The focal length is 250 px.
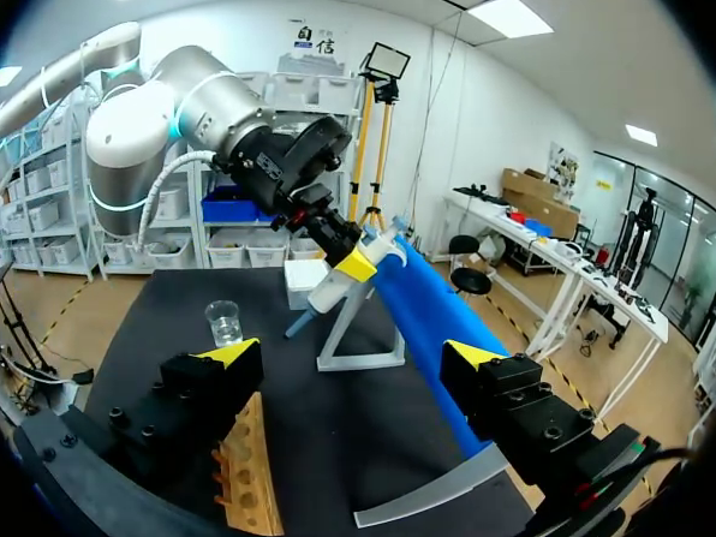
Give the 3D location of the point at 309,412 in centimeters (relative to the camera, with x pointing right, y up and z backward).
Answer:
(-7.6, -23.1, -35.2)

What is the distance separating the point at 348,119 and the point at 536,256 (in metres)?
2.70

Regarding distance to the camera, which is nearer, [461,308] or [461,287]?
[461,308]

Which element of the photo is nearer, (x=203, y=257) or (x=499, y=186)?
(x=203, y=257)

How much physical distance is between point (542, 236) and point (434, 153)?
1430 millimetres

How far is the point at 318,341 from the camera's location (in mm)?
497

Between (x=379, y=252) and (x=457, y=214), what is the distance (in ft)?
9.07

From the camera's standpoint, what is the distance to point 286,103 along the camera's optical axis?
1.38 meters

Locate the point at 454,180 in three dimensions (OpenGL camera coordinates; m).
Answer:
(1.110, 0.989, -2.626)

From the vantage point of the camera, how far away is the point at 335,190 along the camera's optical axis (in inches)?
88.90

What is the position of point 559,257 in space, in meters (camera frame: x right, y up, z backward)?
(1.286, 0.047, -1.243)

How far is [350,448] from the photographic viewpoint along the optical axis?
0.30 m

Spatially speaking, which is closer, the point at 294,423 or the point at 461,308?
the point at 461,308

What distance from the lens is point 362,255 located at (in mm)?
257

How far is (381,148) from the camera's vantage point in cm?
182.6

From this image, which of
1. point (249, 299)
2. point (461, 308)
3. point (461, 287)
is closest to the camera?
point (461, 308)

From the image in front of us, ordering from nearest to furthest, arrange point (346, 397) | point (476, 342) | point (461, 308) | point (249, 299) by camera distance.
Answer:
point (476, 342), point (461, 308), point (346, 397), point (249, 299)

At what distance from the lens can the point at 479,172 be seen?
104.72 inches

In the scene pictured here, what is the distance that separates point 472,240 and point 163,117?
1893mm

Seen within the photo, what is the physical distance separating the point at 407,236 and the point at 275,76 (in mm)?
2004

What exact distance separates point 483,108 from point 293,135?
2.29 meters

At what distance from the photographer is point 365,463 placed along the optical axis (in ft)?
0.93

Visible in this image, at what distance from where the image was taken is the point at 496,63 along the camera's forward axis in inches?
77.93
